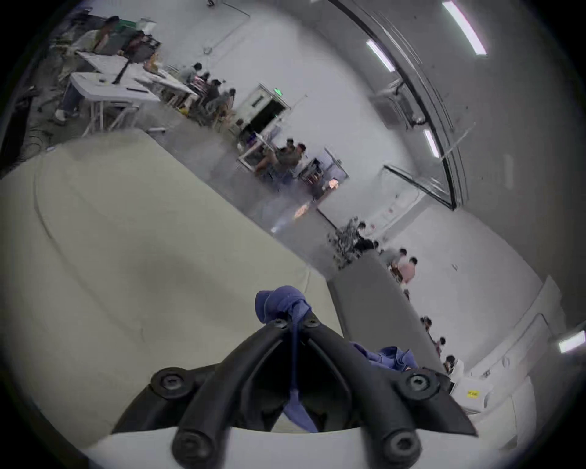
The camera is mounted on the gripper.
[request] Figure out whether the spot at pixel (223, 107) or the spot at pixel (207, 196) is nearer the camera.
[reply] the spot at pixel (207, 196)
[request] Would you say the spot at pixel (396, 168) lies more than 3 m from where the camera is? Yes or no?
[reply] yes
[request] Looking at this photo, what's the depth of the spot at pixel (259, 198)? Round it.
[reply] Approximately 3.3 m.
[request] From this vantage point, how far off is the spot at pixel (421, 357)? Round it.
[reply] Its depth is about 0.6 m.
